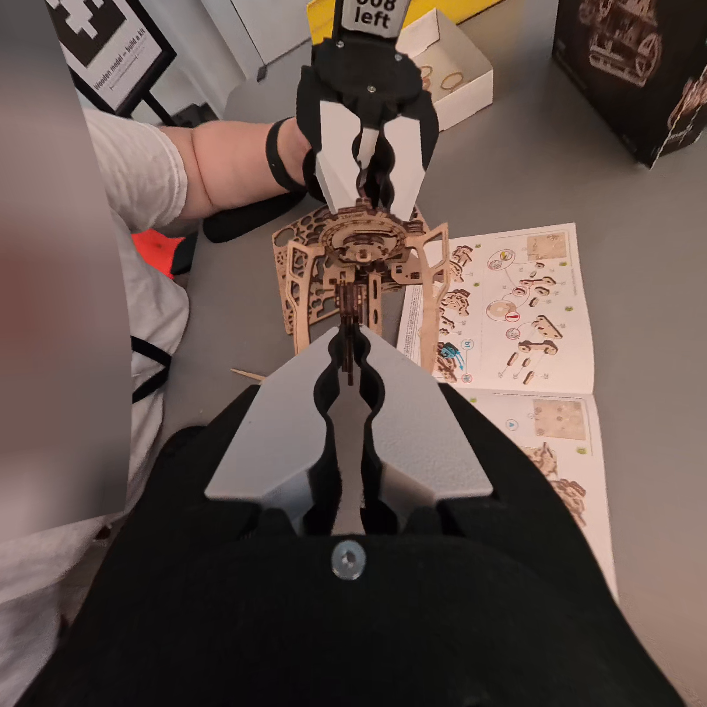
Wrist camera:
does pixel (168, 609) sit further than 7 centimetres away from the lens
no
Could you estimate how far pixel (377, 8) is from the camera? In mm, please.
182 millimetres
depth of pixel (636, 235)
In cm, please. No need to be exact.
23 centimetres
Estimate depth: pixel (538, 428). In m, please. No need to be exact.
0.21 metres
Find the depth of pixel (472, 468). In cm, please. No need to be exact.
7 centimetres
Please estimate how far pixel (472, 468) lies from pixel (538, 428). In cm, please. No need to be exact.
17 centimetres
